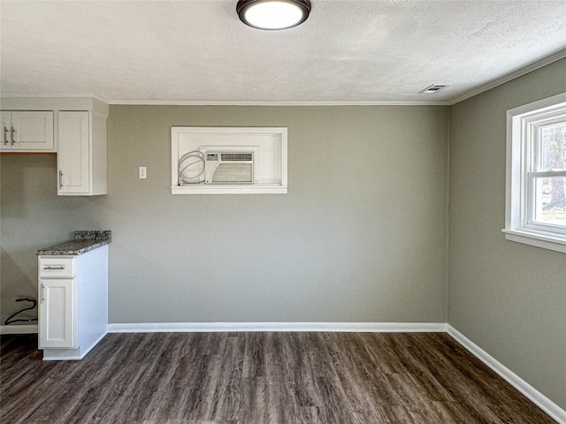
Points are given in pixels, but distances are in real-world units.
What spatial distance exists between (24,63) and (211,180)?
5.91ft

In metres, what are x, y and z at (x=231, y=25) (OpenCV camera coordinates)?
(-0.28, -1.00, 1.91)

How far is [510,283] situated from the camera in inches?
108

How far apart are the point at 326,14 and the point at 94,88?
2353 millimetres

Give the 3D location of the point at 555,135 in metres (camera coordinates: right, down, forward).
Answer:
(1.93, -0.54, 2.52)

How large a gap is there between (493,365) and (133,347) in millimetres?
3151

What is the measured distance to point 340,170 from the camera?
371cm

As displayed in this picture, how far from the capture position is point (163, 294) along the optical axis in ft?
12.2

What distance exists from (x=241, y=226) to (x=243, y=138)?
925mm

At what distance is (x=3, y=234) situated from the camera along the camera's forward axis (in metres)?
3.65

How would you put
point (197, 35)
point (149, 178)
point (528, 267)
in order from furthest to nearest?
point (149, 178)
point (528, 267)
point (197, 35)

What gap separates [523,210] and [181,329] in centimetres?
329

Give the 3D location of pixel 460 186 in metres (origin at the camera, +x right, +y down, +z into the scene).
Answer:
(1.74, -0.25, 3.50)

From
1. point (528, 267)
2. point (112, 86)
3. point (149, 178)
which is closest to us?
point (528, 267)

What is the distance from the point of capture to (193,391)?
2.61 m

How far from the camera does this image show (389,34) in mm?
2025

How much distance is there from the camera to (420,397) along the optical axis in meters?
2.54

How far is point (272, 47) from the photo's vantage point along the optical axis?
2207mm

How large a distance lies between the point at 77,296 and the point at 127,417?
1222 millimetres

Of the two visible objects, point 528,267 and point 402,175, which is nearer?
point 528,267

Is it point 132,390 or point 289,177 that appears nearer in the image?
point 132,390

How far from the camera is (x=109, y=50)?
2268 millimetres
